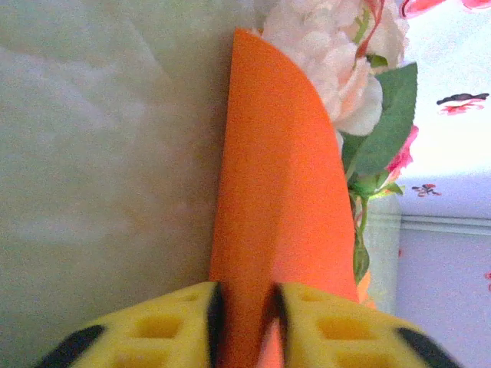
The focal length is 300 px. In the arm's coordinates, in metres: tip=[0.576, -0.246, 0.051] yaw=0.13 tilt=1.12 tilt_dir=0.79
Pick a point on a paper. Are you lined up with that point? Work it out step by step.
Paper: at (276, 208)
Where the gripper would land if it went straight down: (248, 277)
Gap right in the picture ≈ 0.006 m
Gap up in the picture ≈ 0.022 m
Picture right, in the arm's axes = (cos(yaw), sin(yaw)) = (cos(0.13), sin(0.13)) = (0.992, 0.130)
Picture up, in the arm's axes = (-sin(yaw), cos(yaw)) = (-0.130, 0.992)
Move = gap right × picture right + gap up × picture up = 0.006 × (0.992, 0.130) + 0.022 × (-0.130, 0.992) = (0.003, 0.023) m
New position = tip + move = (0.576, -0.246) + (0.003, 0.023) = (0.579, -0.223) m
Length of the move = √(0.003² + 0.023²) = 0.023 m
Lined up (within 0.02 m)? 0.023 ≥ 0.02, so no
